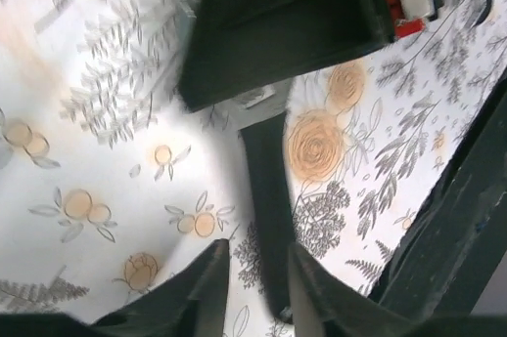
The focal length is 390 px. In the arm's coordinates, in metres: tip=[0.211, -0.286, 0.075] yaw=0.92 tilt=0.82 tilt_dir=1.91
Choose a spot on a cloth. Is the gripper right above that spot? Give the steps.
Cloth: at (94, 188)
Where the gripper would land: (202, 218)
Offset right in the image ≈ -0.050 m
Offset up in the image ≈ 0.020 m
Image right, in the arm's axes = (cos(yaw), sin(yaw)) = (cos(0.92), sin(0.92)) = (0.606, 0.796)
Image up, in the arm's axes = (-sin(yaw), cos(yaw)) = (-0.796, 0.606)
Move = offset right × image right + offset up × image up = -0.050 × (0.606, 0.796) + 0.020 × (-0.796, 0.606) = (-0.046, -0.028) m
Goal = tip + move = (0.211, -0.286) + (-0.046, -0.028) = (0.165, -0.314) m
Distance to move = √((-0.046)² + (-0.028)²) = 0.054 m
Lined up (within 0.02 m)? 0.054 ≥ 0.02, so no
